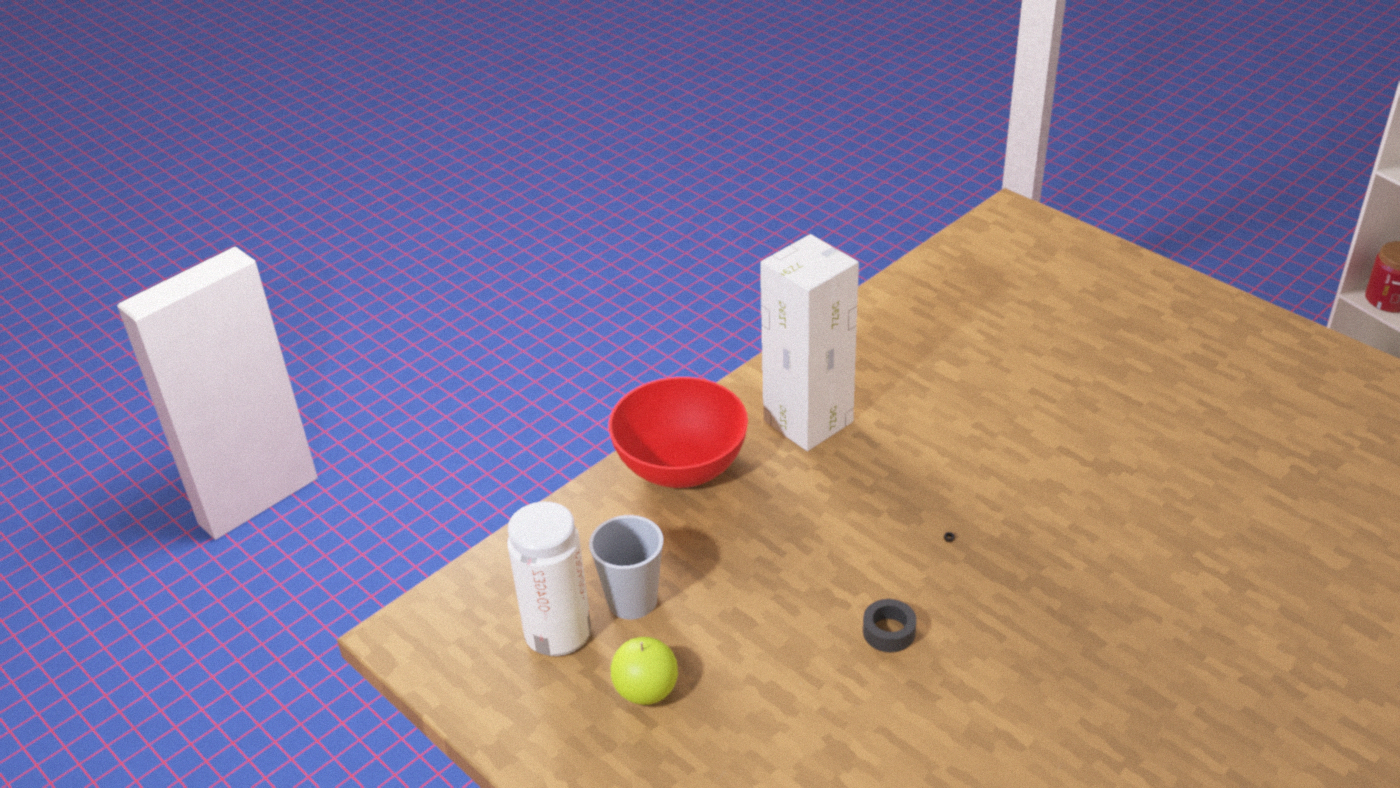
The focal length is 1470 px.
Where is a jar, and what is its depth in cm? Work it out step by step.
Position in the image: (549, 578)
Opposite edges: (515, 584), (583, 573)
Span in pixels = √((583 - 515)² + (584 - 573)²) = 69 px
Physical span ≈ 6.1 cm
Distance from the camera = focal length · physical span / span in pixels = 1470 · 6.1 / 69 = 130.0 cm
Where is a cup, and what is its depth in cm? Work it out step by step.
Position in the image: (628, 549)
Opposite edges: (626, 516), (626, 618)
Span in pixels = 618 - 516 = 102 px
Physical span ≈ 9.6 cm
Distance from the camera = focal length · physical span / span in pixels = 1470 · 9.6 / 102 = 138.4 cm
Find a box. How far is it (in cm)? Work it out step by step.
Position in the image: (809, 340)
Opposite edges: (810, 235), (810, 448)
Span in pixels = 448 - 235 = 213 px
Physical span ≈ 22.8 cm
Distance from the camera = focal length · physical span / span in pixels = 1470 · 22.8 / 213 = 157.4 cm
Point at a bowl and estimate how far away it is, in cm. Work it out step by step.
Position in the image: (678, 430)
Opposite edges: (609, 432), (745, 432)
Span in pixels = 745 - 609 = 136 px
Physical span ≈ 14.3 cm
Distance from the camera = focal length · physical span / span in pixels = 1470 · 14.3 / 136 = 154.6 cm
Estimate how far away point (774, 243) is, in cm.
350.1
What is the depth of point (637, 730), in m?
1.293
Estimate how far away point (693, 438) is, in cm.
157.5
